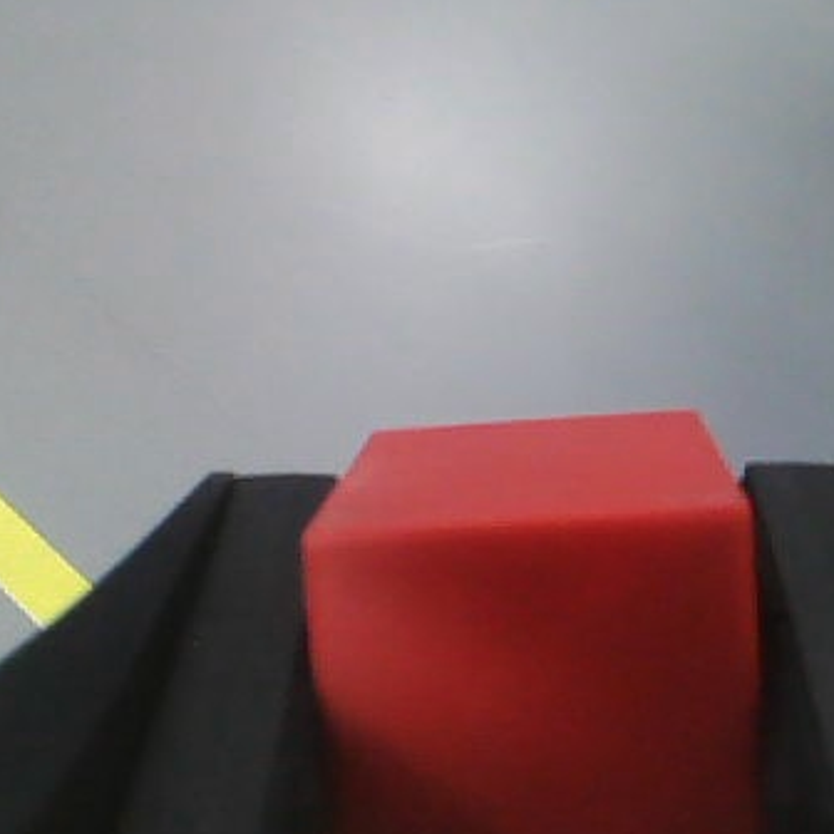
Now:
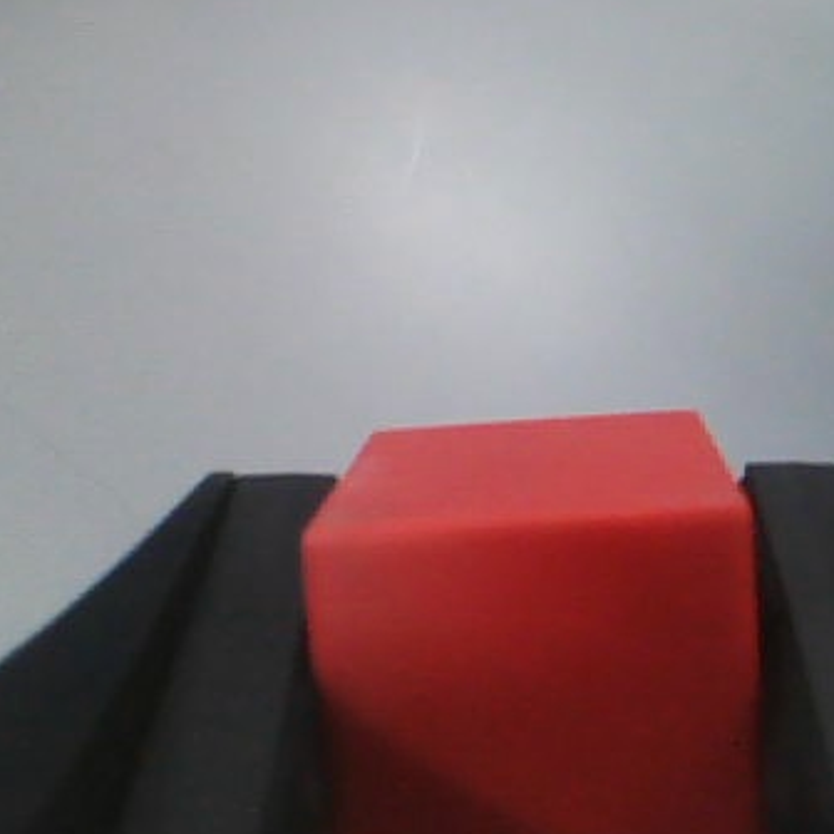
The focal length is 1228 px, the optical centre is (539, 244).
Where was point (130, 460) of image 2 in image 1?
[75, 235]
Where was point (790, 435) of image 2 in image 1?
[663, 223]
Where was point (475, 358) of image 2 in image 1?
[387, 159]
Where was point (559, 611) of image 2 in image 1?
moved
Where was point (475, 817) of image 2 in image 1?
moved
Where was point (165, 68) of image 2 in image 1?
out of view
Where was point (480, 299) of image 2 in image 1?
[394, 111]
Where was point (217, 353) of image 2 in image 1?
[156, 151]
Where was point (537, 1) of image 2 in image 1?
out of view
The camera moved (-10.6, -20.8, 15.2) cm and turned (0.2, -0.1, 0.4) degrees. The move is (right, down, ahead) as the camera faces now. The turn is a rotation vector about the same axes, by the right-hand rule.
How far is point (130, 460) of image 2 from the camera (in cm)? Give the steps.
In image 1: (75, 235)
Lens distortion: small
Without the rotation = (75, 235) rotated by (-0.2, 0.1, -0.4) degrees = (77, 243)
Disparity in y = 243 − 460 = -217 px
Pixels from centre = 243 − 244 = -1 px
Depth = (focal length × move down − pixels from centre × move ahead) ÷ disparity = (1228 × (-20.8) − (-1) × 15.2) ÷ (-217) = (-25542.4 − (-15.2)) ÷ (-217) = -25527.2 ÷ (-217) = 117.6 cm
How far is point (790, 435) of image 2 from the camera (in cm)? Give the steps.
In image 1: (663, 223)
Lens distortion: small
Without the rotation = (663, 223) rotated by (-0.2, 0.1, -0.4) degrees = (665, 226)
Disparity in y = 226 − 435 = -209 px
Pixels from centre = 226 − 244 = -18 px
Depth = (focal length × move down − pixels from centre × move ahead) ÷ disparity = (1228 × (-20.8) − (-18) × 15.2) ÷ (-209) = (-25542.4 − (-273.6)) ÷ (-209) = -25268.8 ÷ (-209) = 120.9 cm
